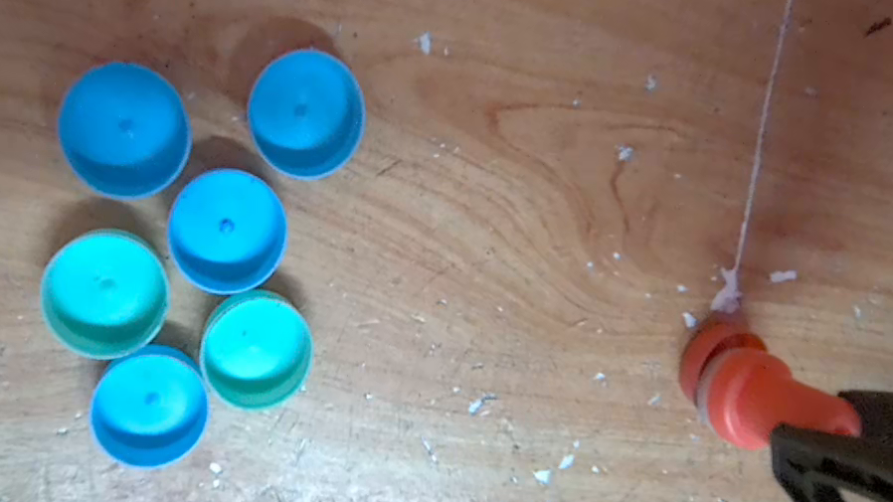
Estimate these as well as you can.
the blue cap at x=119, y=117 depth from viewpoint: 142 mm.
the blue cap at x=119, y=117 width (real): 27 mm.
